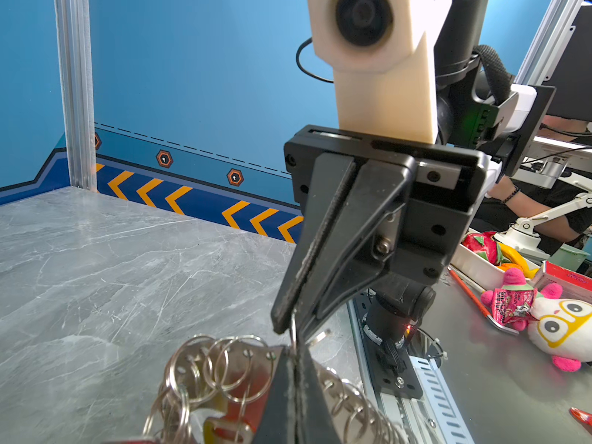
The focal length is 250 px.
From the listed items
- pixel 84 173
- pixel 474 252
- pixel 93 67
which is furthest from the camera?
pixel 474 252

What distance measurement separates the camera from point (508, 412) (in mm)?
364

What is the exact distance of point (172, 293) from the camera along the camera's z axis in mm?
400

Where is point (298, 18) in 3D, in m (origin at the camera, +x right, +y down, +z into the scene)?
(0.006, -0.430, 0.552)

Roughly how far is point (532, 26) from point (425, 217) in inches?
27.81

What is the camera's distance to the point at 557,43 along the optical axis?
1.687 ft

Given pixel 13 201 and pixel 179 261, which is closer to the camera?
pixel 179 261

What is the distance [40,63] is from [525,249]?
1605 mm

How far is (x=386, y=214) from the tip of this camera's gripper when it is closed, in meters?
0.069

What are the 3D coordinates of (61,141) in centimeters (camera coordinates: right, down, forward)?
(-59.5, -19.1, 62.4)

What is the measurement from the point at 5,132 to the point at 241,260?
21.21 inches

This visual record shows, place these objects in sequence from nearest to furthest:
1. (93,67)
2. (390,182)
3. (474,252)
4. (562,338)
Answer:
(390,182)
(562,338)
(93,67)
(474,252)

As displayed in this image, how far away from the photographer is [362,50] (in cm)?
8.8

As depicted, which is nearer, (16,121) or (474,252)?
(16,121)

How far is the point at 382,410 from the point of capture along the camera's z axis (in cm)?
31.7

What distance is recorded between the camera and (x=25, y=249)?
1.325ft

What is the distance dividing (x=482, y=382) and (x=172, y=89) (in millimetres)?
843

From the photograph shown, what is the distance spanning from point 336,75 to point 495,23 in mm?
660

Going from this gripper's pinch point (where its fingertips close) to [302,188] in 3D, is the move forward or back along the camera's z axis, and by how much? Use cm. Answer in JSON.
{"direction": "forward", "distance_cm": 7.0}

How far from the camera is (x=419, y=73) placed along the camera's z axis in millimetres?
104

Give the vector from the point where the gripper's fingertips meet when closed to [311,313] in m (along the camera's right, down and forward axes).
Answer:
(0.007, -0.015, 0.005)

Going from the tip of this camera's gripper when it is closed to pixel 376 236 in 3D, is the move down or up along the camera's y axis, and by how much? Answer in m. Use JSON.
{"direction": "up", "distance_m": 0.042}

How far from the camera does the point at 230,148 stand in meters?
0.655

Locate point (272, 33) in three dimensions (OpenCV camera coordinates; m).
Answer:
(-0.053, -0.405, 0.564)

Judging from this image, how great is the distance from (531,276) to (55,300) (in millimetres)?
1046

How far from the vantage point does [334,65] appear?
97 mm

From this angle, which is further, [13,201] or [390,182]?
[13,201]
